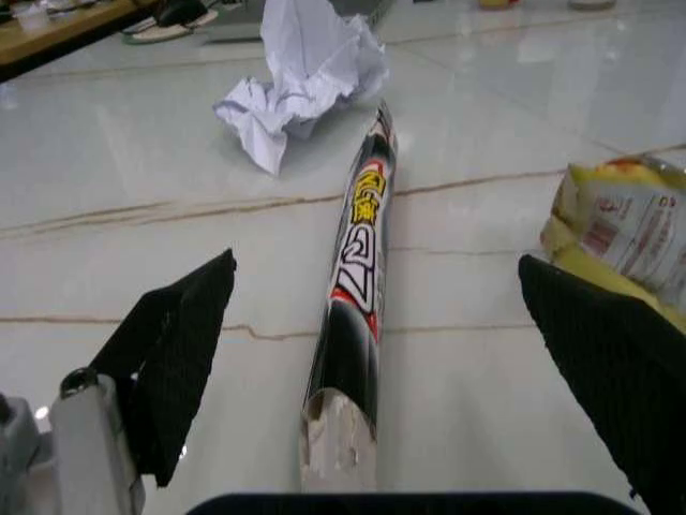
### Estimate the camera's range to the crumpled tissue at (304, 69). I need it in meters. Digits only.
0.325

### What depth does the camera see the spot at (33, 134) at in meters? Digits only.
0.403

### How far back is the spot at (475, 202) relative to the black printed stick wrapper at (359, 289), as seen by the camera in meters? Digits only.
0.075

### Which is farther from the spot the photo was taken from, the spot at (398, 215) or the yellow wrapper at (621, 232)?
spot at (398, 215)

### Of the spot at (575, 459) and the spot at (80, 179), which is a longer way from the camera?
spot at (80, 179)

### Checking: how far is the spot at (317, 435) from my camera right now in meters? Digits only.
0.107

